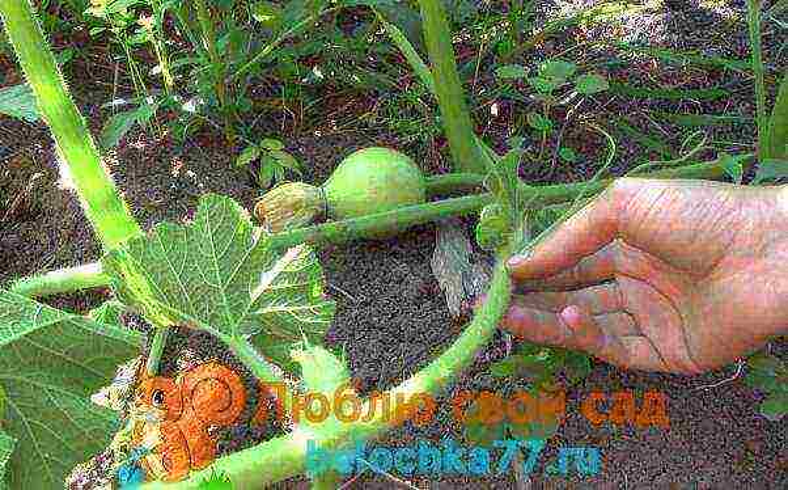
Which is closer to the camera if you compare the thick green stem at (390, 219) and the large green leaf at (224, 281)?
large green leaf
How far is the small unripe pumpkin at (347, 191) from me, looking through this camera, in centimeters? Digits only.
73.7
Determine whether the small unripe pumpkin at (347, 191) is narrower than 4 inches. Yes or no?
yes
